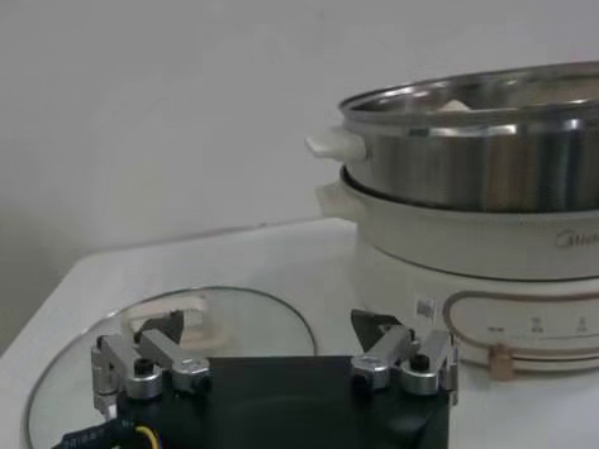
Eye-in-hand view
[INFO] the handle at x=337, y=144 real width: 2.1 inches
